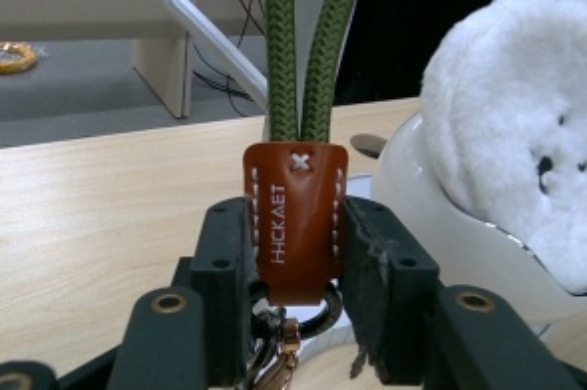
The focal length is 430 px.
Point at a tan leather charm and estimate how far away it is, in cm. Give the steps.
Location: (293, 170)
Endpoints: (295, 142), (295, 303)
Apparent size = 303 - 142 = 161 px
Real size ≈ 3.8 cm
Depth = focal length · real size / apparent size = 430 · 3.8 / 161 = 10.1 cm
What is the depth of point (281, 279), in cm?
10.2
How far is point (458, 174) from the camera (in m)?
0.187
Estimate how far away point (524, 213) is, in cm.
19.0
